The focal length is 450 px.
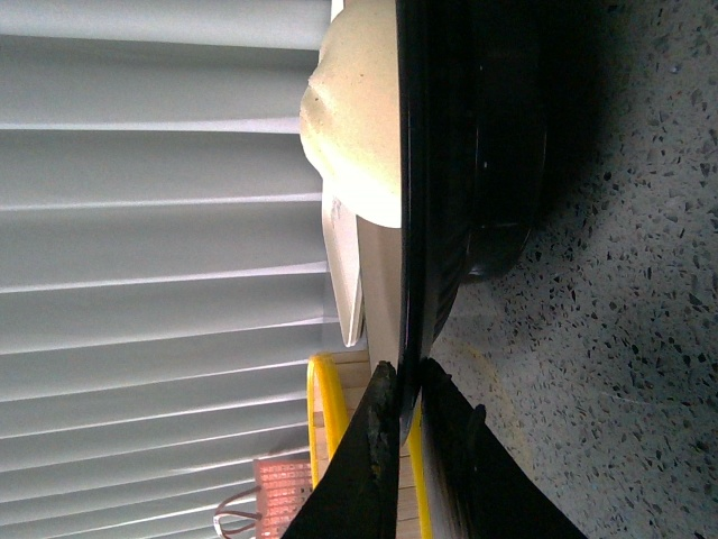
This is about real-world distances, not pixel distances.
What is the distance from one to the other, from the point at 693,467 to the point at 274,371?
0.976 m

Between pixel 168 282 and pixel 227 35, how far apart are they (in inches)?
17.84

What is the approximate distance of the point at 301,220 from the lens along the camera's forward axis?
0.755 m

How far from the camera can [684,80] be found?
3.98 inches

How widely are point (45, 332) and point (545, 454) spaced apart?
0.860 m

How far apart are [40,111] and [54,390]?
58.5 cm

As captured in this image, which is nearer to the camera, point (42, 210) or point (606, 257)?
point (606, 257)

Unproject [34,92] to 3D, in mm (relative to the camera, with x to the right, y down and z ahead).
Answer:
(-388, -217, 527)

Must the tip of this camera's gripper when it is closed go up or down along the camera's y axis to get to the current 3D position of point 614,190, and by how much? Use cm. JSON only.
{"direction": "up", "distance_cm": 4.6}

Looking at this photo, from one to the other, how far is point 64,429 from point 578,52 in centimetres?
117.0

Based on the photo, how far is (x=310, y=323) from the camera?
3.039 ft

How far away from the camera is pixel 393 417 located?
0.079 meters

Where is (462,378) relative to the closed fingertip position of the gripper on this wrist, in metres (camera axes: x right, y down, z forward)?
(0.047, 0.032, 0.135)

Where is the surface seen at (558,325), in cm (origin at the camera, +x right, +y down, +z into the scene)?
(6.8, 1.7, 15.2)

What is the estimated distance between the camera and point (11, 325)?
0.745m

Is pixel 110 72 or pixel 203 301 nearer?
pixel 110 72

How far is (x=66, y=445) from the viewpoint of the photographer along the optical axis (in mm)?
1015

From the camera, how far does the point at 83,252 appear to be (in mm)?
698

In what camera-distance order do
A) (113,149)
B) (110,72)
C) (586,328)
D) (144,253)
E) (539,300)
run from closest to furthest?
1. (586,328)
2. (539,300)
3. (110,72)
4. (113,149)
5. (144,253)

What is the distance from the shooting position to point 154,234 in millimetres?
716

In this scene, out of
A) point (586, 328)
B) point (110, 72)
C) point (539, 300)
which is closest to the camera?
point (586, 328)

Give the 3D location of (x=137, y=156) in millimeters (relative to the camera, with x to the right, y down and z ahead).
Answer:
(-308, -164, 615)

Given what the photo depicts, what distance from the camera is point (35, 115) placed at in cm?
53.2

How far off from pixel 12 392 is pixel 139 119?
2.098 feet

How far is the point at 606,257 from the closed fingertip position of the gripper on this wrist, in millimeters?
74

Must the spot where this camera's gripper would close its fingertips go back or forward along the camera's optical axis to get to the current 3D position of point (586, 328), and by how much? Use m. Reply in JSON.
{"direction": "forward", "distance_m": 0.038}

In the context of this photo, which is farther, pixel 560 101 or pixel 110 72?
pixel 110 72
